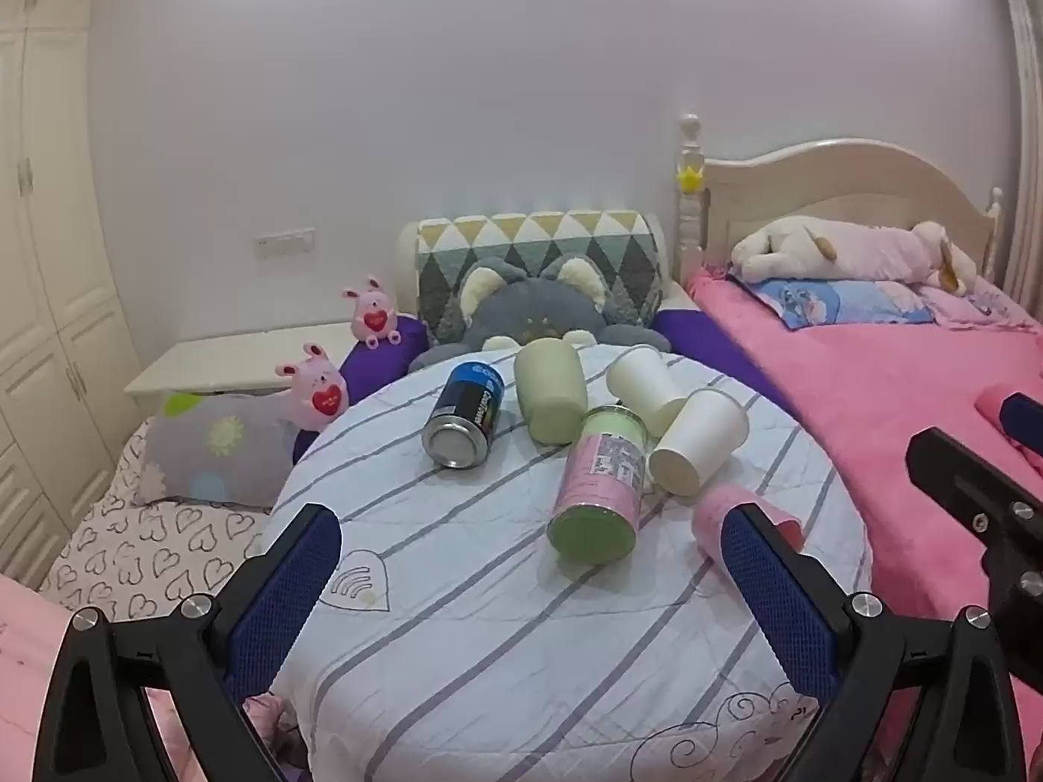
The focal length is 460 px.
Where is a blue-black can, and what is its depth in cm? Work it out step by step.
Pixel: (461, 427)
Edges: (437, 401), (494, 429)
Size in the image = √((494 - 437)² + (429 - 401)²) = 64 px
Real size ≈ 6.0 cm
Depth = focal length · real size / size in the image = 460 · 6.0 / 64 = 43.1 cm
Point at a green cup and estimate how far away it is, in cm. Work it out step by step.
Pixel: (552, 390)
Edges: (518, 398), (585, 385)
Size in the image = √((585 - 518)² + (398 - 385)²) = 68 px
Real size ≈ 7.0 cm
Depth = focal length · real size / size in the image = 460 · 7.0 / 68 = 47.4 cm
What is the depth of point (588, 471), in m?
0.333
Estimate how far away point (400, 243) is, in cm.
123.3
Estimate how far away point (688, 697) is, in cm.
22.0
